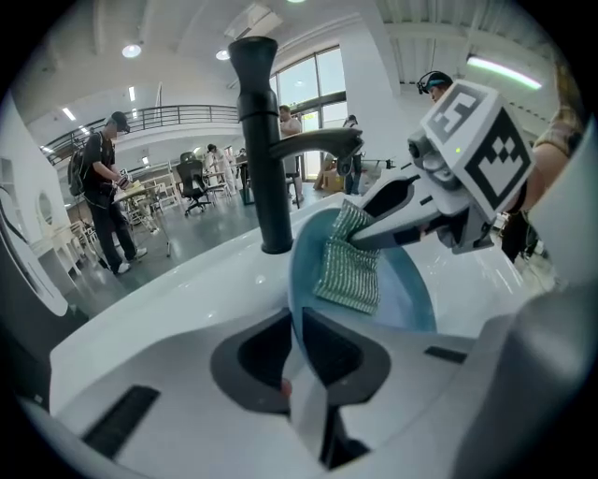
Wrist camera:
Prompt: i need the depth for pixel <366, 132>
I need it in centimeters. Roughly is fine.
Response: 260 centimeters

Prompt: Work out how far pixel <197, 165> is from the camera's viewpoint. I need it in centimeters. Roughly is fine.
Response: 205 centimeters

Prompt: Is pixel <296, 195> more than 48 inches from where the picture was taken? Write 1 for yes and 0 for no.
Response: 1

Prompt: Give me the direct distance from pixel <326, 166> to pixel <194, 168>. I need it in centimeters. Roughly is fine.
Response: 282 centimeters

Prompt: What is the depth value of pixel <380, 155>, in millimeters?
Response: 2655 millimeters

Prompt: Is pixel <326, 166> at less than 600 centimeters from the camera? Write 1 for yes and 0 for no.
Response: 1

